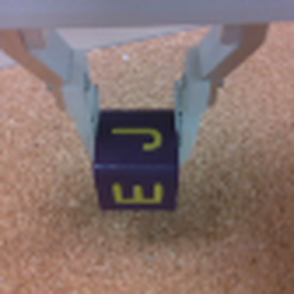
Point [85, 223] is 0.0cm above the work surface.
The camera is 19.7cm above the work surface.
